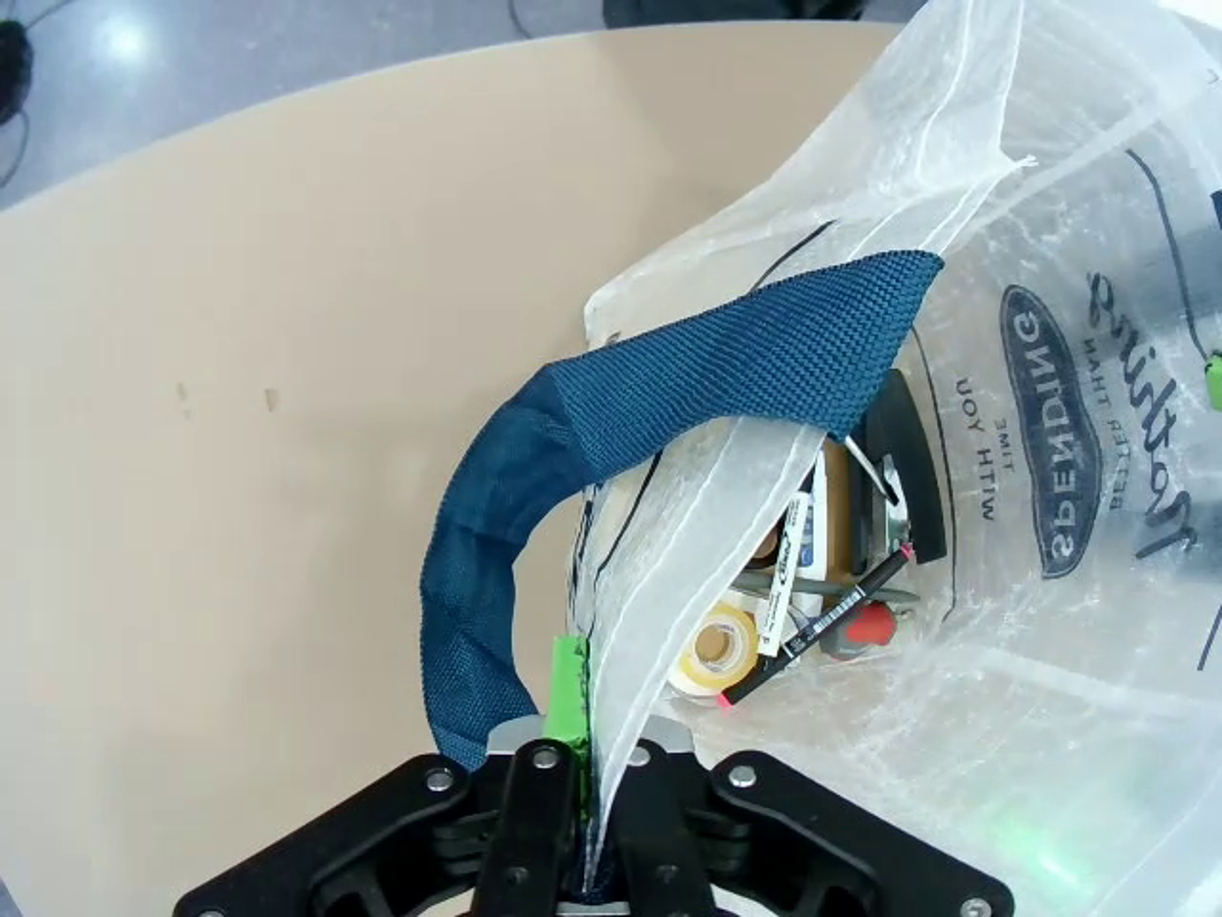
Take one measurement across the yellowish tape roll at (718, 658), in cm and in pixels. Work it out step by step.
Real size ≈ 3.4 cm
Edges: (693, 695), (747, 614)
Apparent size = √((747 − 693)² + (695 − 614)²) = 97 px
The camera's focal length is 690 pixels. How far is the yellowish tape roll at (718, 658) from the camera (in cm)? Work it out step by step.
Distance from the camera = focal length × real size ÷ apparent size = 690 × 3.4 ÷ 97 = 24.2 cm
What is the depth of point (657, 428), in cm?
12.5
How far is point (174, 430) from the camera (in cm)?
34.8
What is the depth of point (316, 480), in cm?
36.5
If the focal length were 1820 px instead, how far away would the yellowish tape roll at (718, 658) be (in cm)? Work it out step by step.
Distance from the camera = focal length × real size ÷ apparent size = 1820 × 3.4 ÷ 97 = 63.8 cm
